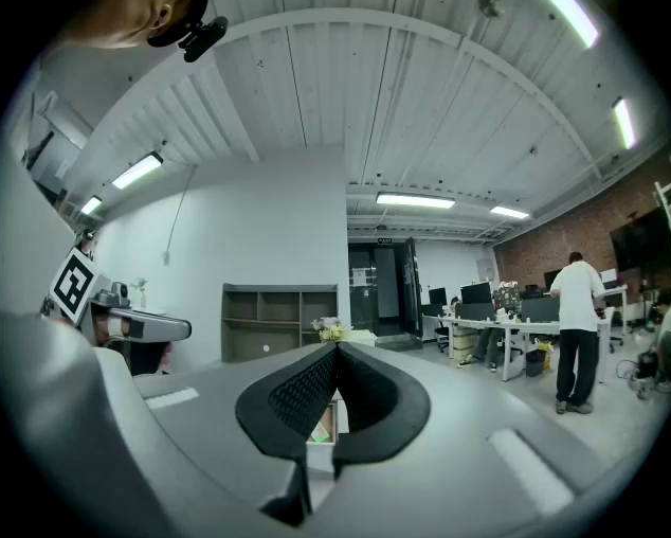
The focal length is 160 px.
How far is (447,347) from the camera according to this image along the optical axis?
2894 mm

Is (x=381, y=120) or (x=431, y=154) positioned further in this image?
(x=431, y=154)

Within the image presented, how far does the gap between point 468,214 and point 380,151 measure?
2756 millimetres

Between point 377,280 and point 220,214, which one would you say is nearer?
point 220,214

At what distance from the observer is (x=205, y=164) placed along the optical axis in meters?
1.54

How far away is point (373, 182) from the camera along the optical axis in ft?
7.34

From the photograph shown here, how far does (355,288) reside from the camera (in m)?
4.05

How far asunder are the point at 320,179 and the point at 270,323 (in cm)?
137.6

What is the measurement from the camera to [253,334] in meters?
1.12

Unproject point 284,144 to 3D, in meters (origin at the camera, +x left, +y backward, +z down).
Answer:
(0.601, -1.520, -1.442)

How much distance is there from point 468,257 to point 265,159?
17.948 ft

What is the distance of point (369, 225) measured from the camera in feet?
10.99

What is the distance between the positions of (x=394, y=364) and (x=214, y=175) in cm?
236.7

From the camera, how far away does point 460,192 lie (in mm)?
2253

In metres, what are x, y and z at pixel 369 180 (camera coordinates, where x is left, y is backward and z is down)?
(-0.522, -2.200, -1.341)

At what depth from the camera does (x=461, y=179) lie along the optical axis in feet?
6.38

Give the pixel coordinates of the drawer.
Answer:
(321, 424)
